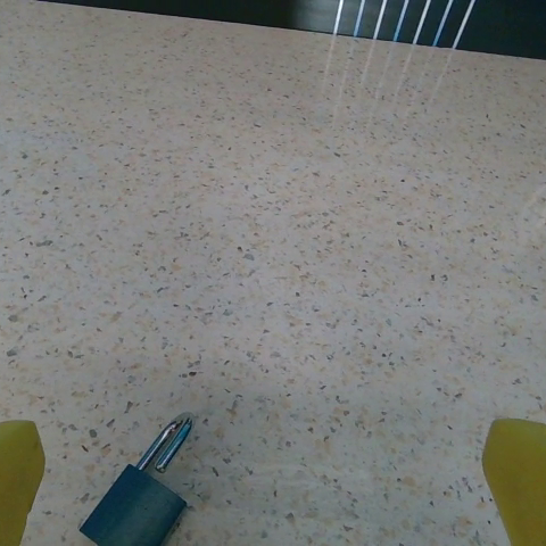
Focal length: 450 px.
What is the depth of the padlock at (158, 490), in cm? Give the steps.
Real span ≈ 2.4 cm
Edges: (126, 466), (183, 509)
Apparent span = √((183 - 126)² + (509 - 466)²) = 71 px
Distance from the camera = focal length × real span / apparent span = 450 × 2.4 / 71 = 15.2 cm
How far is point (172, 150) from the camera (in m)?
0.275
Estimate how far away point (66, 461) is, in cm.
15.8
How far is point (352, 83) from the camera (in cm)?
34.7
